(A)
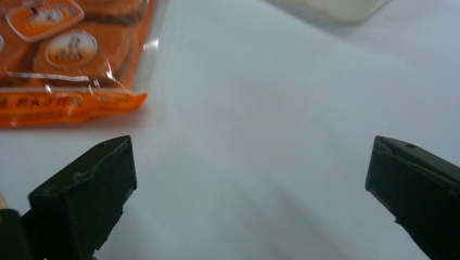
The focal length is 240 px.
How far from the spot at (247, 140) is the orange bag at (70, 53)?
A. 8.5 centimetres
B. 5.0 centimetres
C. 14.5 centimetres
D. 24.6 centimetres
C. 14.5 centimetres
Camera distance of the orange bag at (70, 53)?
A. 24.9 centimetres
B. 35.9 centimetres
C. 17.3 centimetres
C. 17.3 centimetres
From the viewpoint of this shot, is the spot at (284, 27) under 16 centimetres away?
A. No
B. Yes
A. No
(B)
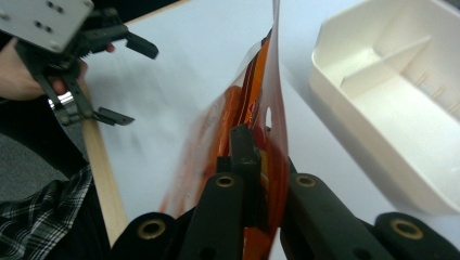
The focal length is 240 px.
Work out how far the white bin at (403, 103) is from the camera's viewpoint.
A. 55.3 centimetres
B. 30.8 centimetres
B. 30.8 centimetres
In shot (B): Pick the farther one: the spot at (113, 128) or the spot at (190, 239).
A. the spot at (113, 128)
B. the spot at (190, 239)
A. the spot at (113, 128)
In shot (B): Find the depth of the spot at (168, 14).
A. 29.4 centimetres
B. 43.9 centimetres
B. 43.9 centimetres
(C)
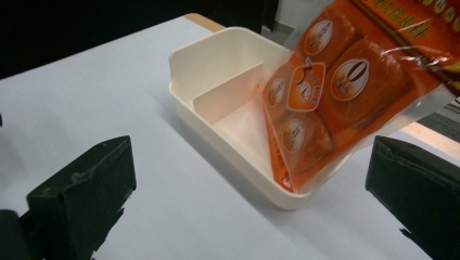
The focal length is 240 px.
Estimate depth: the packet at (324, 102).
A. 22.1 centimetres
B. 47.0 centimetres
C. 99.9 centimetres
A. 22.1 centimetres
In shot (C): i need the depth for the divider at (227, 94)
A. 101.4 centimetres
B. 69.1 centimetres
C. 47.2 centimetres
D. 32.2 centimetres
D. 32.2 centimetres
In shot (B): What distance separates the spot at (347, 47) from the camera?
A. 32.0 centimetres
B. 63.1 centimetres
A. 32.0 centimetres
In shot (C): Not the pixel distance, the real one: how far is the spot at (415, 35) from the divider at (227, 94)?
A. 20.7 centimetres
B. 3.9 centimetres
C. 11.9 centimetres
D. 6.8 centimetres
A. 20.7 centimetres
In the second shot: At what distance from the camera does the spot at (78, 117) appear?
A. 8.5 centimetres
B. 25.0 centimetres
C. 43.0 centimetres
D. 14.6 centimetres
B. 25.0 centimetres
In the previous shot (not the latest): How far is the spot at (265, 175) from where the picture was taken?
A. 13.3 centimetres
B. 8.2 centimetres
B. 8.2 centimetres
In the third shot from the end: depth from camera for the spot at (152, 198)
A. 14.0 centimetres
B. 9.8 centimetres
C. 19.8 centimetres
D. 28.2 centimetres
A. 14.0 centimetres
